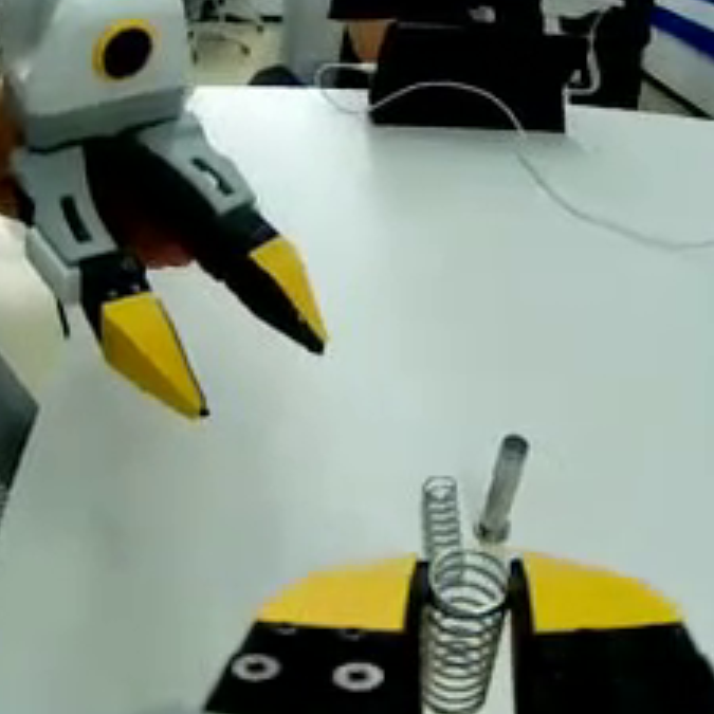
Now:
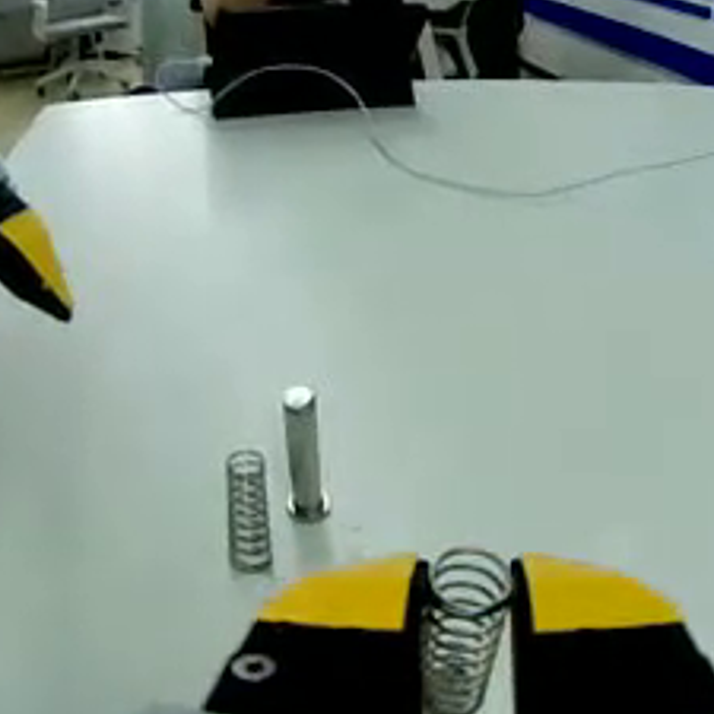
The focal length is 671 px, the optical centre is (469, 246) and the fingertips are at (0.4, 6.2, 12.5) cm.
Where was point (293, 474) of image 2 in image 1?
[489, 500]
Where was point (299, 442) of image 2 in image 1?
[504, 473]
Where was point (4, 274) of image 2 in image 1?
[254, 301]
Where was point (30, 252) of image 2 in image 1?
[286, 283]
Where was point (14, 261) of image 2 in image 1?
[268, 290]
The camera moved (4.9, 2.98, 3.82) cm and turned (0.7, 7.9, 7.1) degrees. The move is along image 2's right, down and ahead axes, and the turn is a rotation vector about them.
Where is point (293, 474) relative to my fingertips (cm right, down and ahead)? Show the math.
Match in image 1: (489, 500)
Lens distortion: too large to triangulate
Depth by eye ≈ 22.8 cm
Right of the camera ≈ -6.4 cm
Down from the camera ≈ 8.3 cm
From the fingertips = (right, down, depth) − fingertips = (-6.4, 8.3, 22.8) − (0.4, 6.2, 12.5) = (-6.8, 2.1, 10.3) cm
Between the fingers? no
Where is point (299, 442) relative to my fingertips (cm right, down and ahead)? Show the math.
Match in image 1: (504, 473)
Lens distortion: too large to triangulate
Depth by eye ≈ 21.9 cm
Right of the camera ≈ -5.9 cm
Down from the camera ≈ 6.8 cm
From the fingertips = (right, down, depth) − fingertips = (-5.9, 6.8, 21.9) − (0.4, 6.2, 12.5) = (-6.3, 0.6, 9.4) cm
Between the fingers? no
